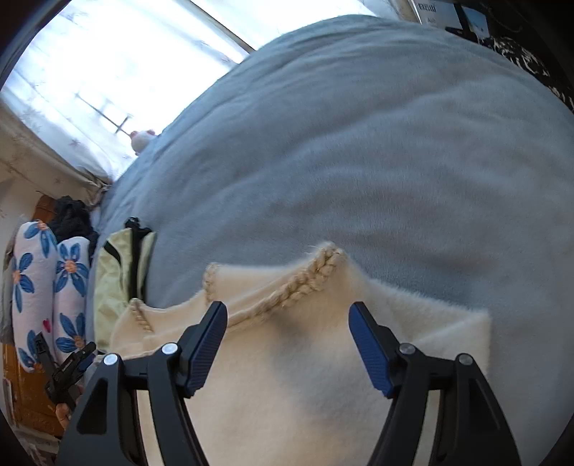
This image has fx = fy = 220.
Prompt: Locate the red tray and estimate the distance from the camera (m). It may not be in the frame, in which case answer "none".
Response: none

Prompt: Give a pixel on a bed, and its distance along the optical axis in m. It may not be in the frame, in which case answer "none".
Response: (359, 143), 0.215 m

